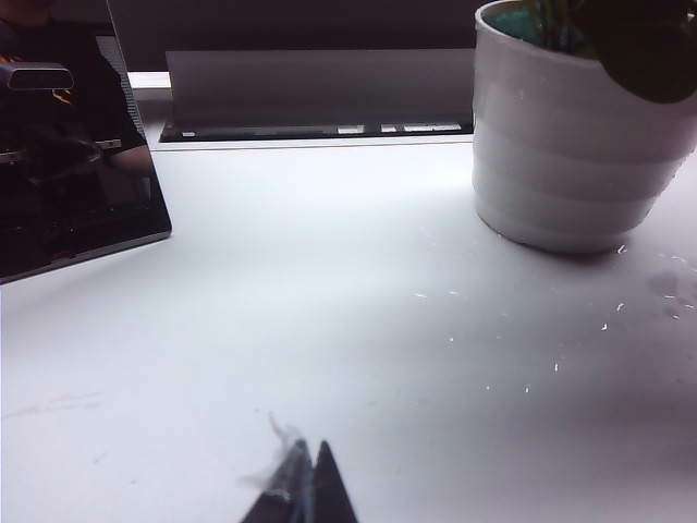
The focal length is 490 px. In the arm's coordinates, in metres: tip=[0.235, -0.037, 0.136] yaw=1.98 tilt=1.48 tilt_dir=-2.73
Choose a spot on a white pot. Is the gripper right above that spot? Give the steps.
White pot: at (577, 155)
Where the gripper would land: below the image
Offset right in the image ≈ 0.134 m
Offset up in the image ≈ 0.216 m
Image right, in the arm's axes = (cos(yaw), sin(yaw)) = (cos(1.98), sin(1.98)) = (-0.398, 0.917)
Image up, in the arm's axes = (-sin(yaw), cos(yaw)) = (-0.917, -0.398)
Move = offset right × image right + offset up × image up = 0.134 × (-0.398, 0.917) + 0.216 × (-0.917, -0.398) = (-0.251, 0.037) m
New position = tip + move = (0.235, -0.037) + (-0.251, 0.037) = (-0.016, 0.000) m
Length of the move = √((-0.251)² + 0.037²) = 0.254 m
Lined up (within 0.02 m)? 0.254 ≥ 0.02, so no
